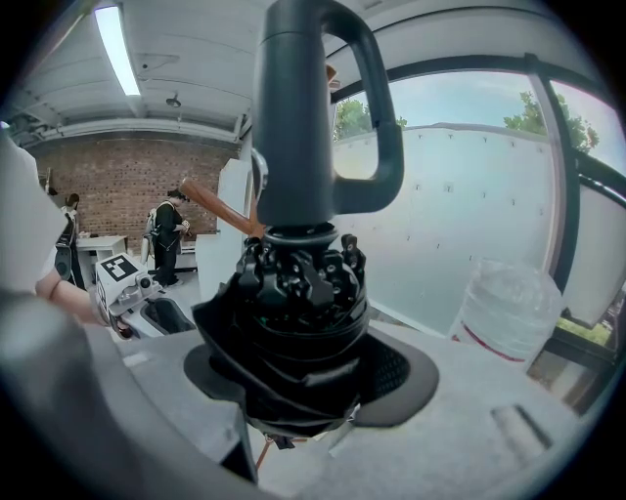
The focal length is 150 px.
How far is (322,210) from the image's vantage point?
0.247ft

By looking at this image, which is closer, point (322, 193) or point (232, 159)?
point (322, 193)

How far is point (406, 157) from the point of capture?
0.728 m

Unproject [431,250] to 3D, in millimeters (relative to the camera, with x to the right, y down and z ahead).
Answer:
(661, 11, 672)

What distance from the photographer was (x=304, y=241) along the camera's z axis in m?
0.076

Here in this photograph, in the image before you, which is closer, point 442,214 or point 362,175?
point 442,214

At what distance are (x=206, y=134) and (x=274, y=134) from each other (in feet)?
9.702

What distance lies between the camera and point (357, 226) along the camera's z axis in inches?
40.88

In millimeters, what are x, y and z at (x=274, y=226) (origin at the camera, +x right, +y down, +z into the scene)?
(-19, -12, 78)

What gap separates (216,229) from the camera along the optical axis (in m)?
2.437

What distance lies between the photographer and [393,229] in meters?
0.838

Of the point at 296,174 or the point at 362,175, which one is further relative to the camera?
the point at 362,175

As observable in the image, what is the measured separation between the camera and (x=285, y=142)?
6.1cm

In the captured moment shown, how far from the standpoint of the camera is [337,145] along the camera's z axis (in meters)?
1.128

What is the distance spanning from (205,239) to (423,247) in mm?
2580

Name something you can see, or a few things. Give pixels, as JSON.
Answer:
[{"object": "umbrella", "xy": [303, 376]}]

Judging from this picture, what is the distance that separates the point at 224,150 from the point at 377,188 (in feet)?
10.039

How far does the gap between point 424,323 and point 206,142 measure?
3530 millimetres
